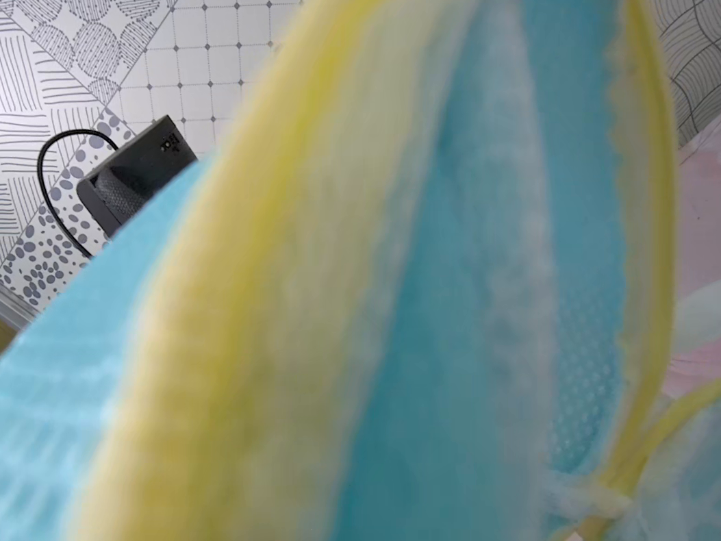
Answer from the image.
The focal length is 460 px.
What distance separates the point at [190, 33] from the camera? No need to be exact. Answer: 0.60 m.
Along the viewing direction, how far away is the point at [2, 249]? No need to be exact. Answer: 0.65 m.
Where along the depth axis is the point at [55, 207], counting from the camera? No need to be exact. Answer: 0.64 m.
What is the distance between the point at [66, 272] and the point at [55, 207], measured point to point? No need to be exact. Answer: 0.10 m.
